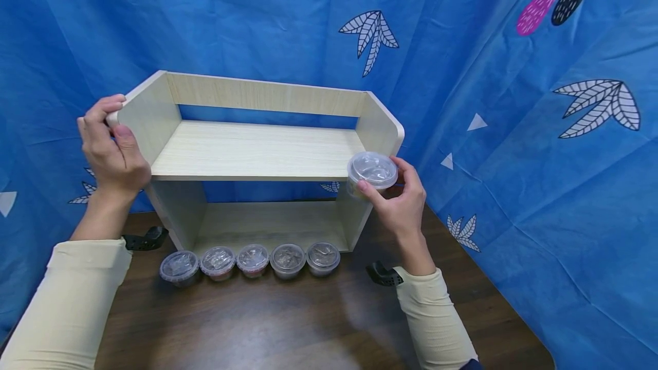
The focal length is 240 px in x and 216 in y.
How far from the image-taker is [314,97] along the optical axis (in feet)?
1.632

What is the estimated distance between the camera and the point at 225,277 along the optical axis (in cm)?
52.6

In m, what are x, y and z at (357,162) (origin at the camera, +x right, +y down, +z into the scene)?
(0.044, -0.040, 0.368)

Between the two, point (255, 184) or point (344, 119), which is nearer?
point (344, 119)

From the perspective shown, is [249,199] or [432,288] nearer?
[432,288]

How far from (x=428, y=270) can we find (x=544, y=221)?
1.176 feet

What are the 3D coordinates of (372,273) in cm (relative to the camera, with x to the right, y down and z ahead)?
(6.8, 15.8, 37.8)

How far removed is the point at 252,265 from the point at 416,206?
14.56 inches

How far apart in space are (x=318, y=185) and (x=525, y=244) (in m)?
0.552

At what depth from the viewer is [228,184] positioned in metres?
0.660

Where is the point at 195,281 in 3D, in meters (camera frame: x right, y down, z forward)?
(-0.292, 0.234, 0.515)

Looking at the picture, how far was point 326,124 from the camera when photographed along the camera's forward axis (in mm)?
608

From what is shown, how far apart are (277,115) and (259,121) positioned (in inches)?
1.77

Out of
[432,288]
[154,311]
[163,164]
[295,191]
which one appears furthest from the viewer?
[295,191]

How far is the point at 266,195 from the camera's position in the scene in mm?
721

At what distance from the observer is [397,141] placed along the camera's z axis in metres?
0.388

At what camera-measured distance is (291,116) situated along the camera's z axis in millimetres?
566

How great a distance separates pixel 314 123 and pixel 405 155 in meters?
0.316

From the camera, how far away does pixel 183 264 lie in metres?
0.486

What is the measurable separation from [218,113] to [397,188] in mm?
405

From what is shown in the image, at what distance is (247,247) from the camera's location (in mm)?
533

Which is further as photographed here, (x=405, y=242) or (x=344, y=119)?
(x=344, y=119)

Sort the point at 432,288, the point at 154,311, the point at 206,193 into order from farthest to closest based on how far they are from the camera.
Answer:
the point at 206,193 > the point at 154,311 > the point at 432,288
